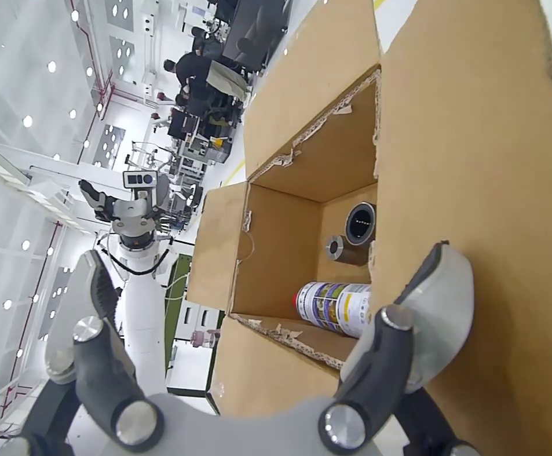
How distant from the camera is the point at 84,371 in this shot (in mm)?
64

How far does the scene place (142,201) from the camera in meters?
0.459

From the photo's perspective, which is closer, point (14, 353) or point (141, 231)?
point (141, 231)

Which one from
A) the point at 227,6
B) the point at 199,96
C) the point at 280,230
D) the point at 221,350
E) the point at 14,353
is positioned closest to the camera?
the point at 221,350

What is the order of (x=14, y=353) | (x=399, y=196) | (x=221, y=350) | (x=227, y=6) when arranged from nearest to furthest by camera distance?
(x=399, y=196), (x=221, y=350), (x=227, y=6), (x=14, y=353)

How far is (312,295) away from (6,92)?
20.753ft

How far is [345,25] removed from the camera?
253mm

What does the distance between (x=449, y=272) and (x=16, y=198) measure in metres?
7.443

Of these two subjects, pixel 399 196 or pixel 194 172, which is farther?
pixel 194 172

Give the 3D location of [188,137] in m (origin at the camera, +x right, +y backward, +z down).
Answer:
(-1.526, -4.643, -1.560)

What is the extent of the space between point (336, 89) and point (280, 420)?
0.906 ft

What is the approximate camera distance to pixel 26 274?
18.532 feet

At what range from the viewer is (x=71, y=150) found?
5999 mm

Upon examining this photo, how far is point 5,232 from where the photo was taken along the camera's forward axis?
4934 mm

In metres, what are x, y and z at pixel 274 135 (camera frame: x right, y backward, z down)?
(-0.005, -0.392, -0.130)

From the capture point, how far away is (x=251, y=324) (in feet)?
1.119

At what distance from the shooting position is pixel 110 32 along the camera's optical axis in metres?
5.952

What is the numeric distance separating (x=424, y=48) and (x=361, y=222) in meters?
0.208

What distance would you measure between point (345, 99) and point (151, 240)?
1.340ft

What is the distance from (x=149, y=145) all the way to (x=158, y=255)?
653.5 cm

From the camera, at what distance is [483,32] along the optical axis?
0.442 feet

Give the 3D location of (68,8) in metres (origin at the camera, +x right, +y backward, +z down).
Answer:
(-4.137, -4.930, -4.422)
